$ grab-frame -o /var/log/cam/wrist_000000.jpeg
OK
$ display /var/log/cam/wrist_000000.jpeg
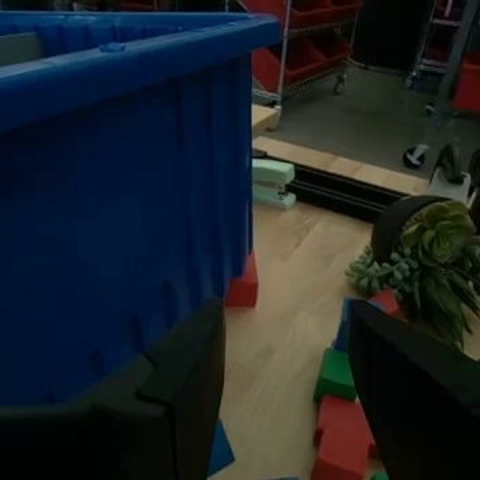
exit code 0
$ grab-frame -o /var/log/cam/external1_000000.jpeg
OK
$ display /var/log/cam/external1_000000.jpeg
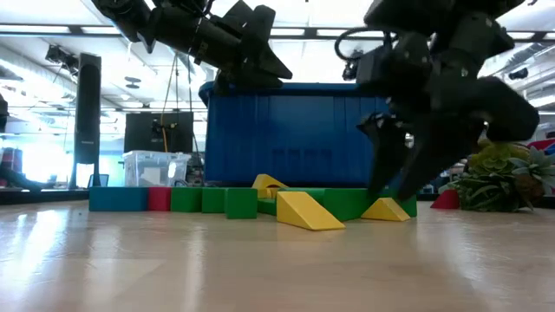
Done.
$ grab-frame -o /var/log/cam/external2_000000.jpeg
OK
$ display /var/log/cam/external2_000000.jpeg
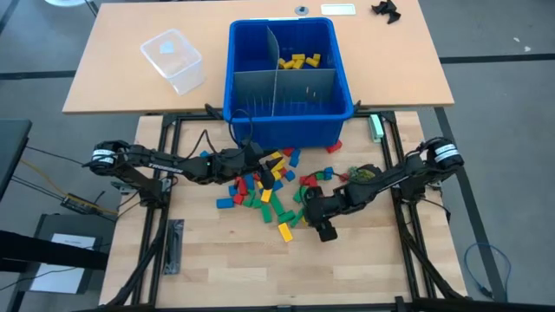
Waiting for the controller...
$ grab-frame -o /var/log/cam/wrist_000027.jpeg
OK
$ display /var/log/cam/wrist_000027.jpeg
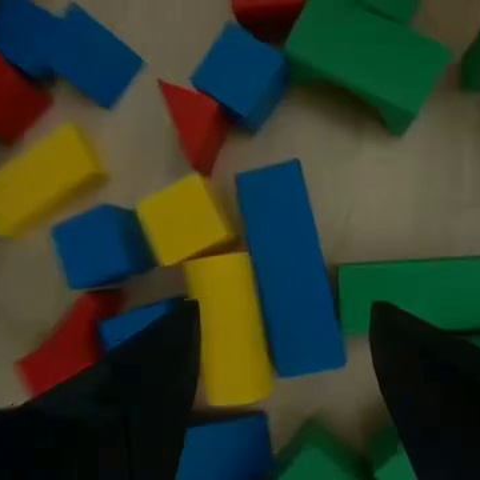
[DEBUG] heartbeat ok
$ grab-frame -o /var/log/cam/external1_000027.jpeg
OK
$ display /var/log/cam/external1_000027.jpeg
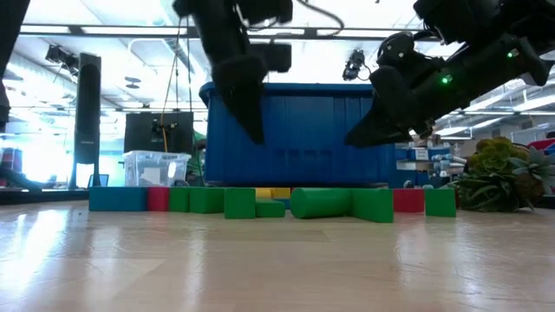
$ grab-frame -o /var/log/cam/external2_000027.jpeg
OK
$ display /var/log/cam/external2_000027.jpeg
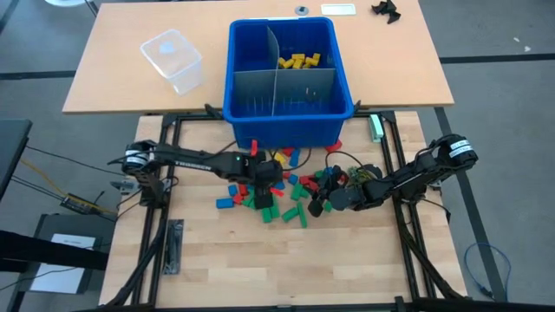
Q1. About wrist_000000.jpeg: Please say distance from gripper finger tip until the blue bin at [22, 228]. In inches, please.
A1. 4.3 inches

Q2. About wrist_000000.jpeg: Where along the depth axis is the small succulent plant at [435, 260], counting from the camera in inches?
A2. 15.2 inches

